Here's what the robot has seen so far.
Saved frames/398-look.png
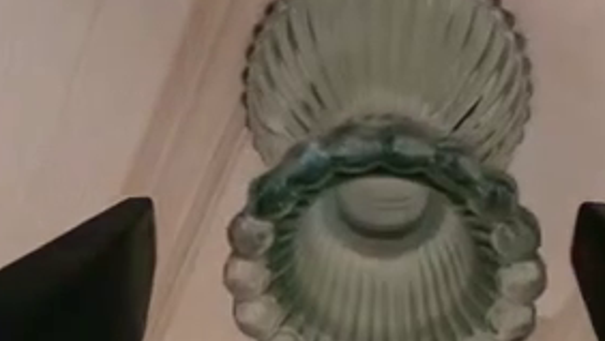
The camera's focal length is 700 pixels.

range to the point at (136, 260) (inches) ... 3.8
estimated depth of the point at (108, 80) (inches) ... 6.9
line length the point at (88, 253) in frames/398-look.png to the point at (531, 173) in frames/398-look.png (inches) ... 4.8
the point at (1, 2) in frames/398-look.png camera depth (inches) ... 6.8
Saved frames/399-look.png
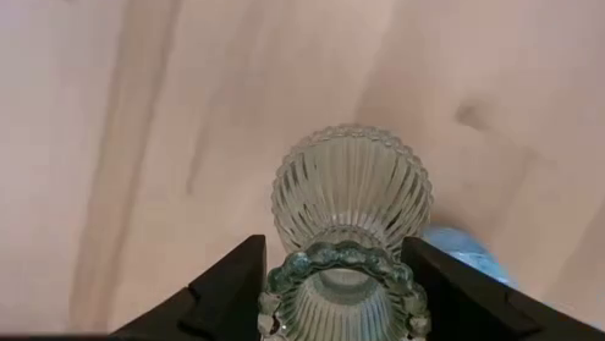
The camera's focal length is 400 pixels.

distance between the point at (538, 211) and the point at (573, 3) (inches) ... 4.0
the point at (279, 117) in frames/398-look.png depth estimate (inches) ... 6.5
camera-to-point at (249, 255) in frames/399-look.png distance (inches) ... 3.5
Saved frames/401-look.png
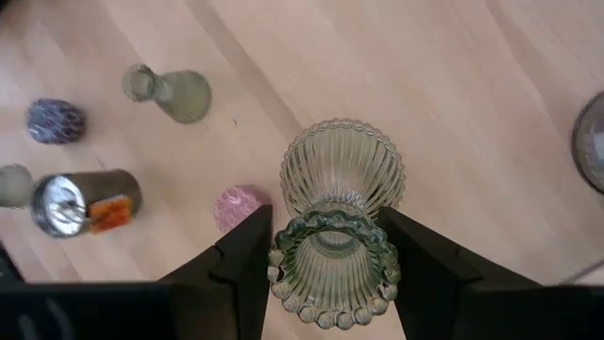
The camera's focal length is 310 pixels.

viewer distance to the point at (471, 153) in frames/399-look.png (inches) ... 7.9
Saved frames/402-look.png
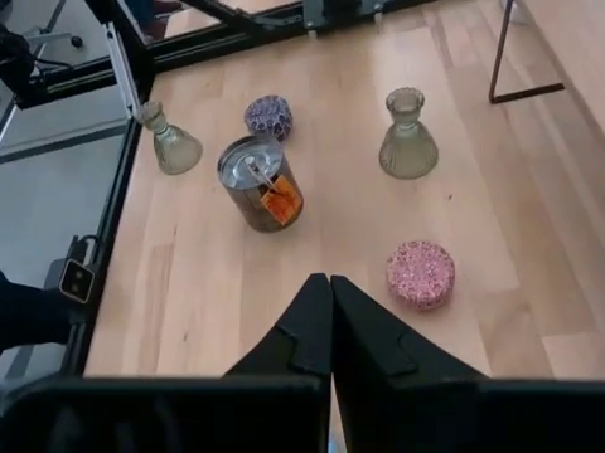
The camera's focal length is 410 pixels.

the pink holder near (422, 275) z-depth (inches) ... 14.9
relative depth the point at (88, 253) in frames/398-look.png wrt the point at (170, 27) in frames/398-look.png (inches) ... -3.4
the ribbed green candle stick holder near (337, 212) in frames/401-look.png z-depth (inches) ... 3.6
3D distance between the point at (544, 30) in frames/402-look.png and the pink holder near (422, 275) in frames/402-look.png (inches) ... 9.3
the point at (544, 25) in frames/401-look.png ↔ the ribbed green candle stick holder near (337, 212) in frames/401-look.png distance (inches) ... 7.8
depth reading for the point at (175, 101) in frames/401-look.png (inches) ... 14.5
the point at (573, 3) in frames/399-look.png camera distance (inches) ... 7.1
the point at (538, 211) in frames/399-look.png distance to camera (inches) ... 8.3
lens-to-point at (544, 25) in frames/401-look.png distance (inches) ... 7.4
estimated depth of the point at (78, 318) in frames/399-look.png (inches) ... 9.3
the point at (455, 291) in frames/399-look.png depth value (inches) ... 3.0
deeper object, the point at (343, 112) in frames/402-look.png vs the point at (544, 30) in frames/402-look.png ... point at (343, 112) in frames/402-look.png
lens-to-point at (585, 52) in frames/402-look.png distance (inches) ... 12.9
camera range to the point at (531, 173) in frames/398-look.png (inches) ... 6.8
